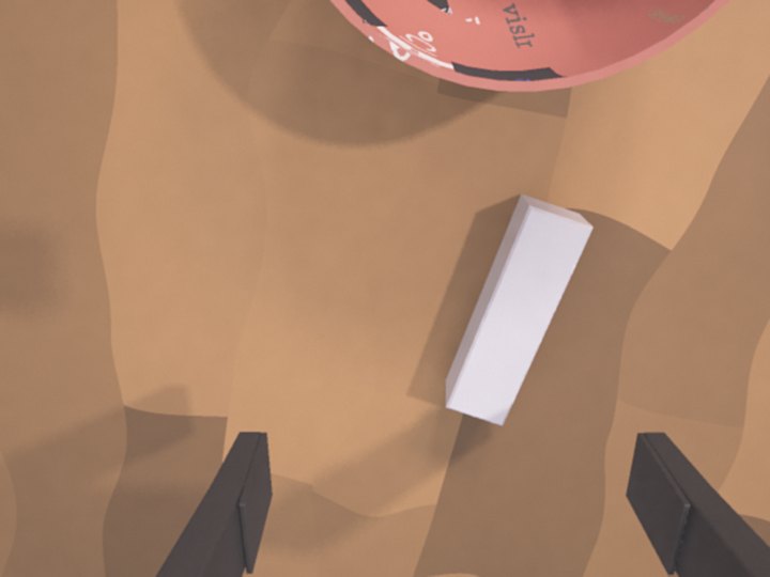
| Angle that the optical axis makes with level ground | 70° |
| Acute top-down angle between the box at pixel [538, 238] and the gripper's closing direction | 72° |
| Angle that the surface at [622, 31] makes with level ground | 71° |
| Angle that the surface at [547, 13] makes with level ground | 48° |
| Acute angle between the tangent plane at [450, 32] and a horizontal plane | 57° |
